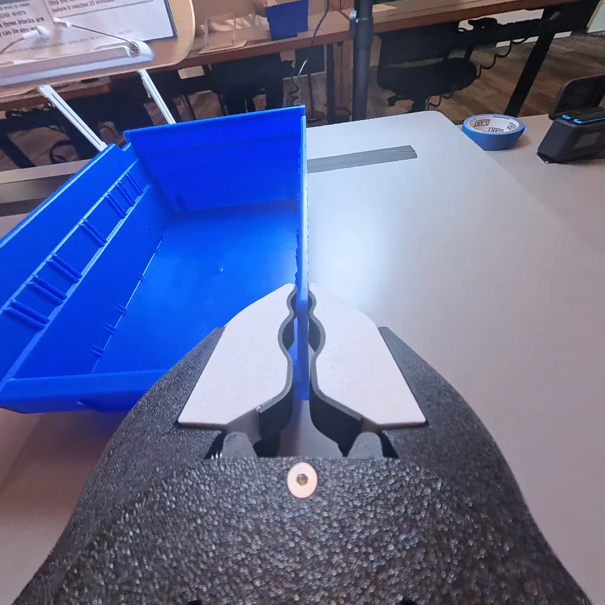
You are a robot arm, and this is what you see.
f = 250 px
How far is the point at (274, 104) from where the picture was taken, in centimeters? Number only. 181.3
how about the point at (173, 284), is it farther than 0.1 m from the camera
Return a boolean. True
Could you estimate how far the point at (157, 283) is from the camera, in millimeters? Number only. 275
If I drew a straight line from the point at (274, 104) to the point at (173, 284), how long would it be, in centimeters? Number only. 208.0
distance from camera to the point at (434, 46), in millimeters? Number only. 1452
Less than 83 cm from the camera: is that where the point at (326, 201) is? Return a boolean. True
